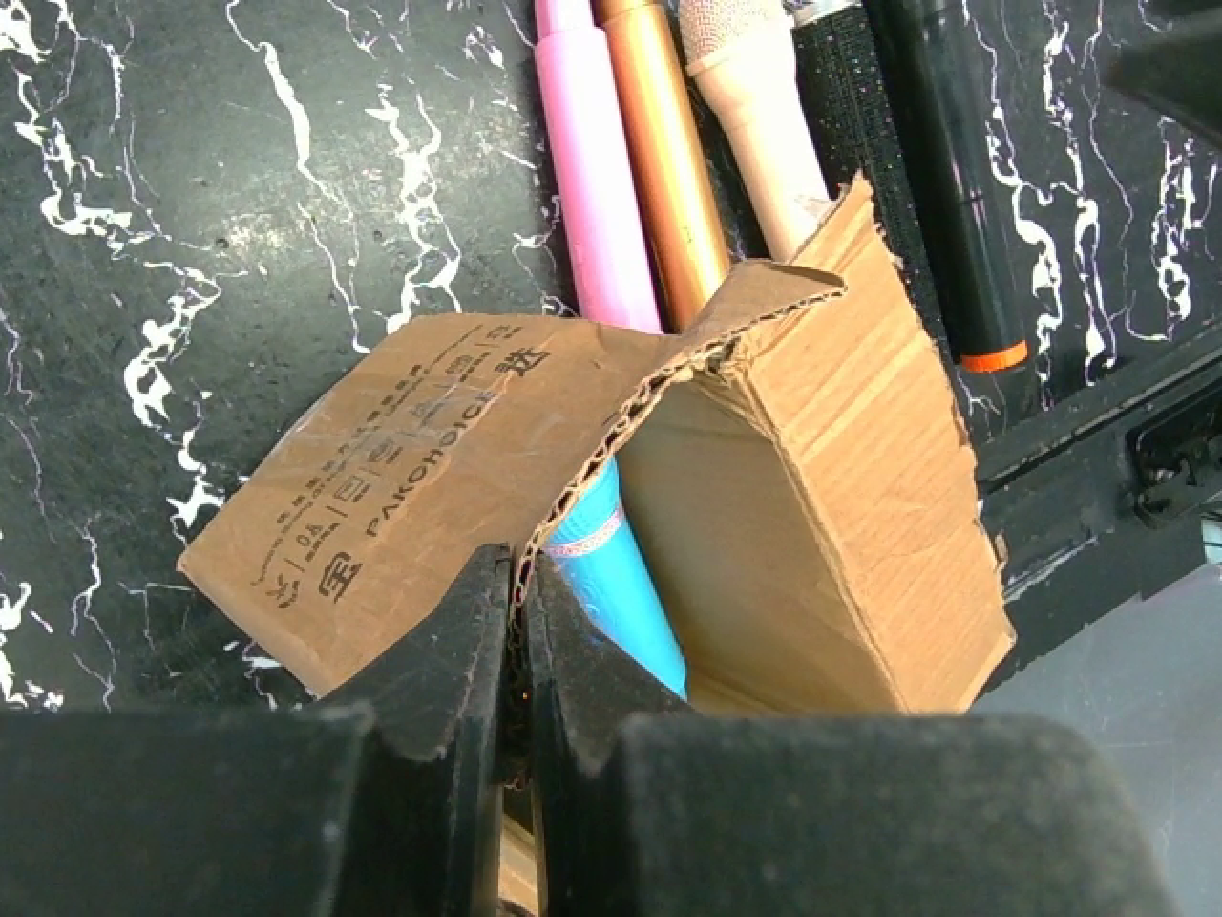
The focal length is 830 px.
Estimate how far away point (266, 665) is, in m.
0.362
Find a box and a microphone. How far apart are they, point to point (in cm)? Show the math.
Box: at (776, 419), depth: about 23.2 cm
Microphone: at (663, 138), depth: about 36.6 cm
Offset across the image: about 13.3 cm
Depth offset = 36.6 - 23.2 = 13.4 cm
Total distance = sqrt(offset across the image^2 + depth offset^2) = sqrt(13.3^2 + 13.4^2) = 18.9 cm
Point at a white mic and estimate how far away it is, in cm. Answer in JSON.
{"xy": [753, 109], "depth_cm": 37.4}
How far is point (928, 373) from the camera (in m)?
0.258
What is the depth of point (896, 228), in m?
0.414
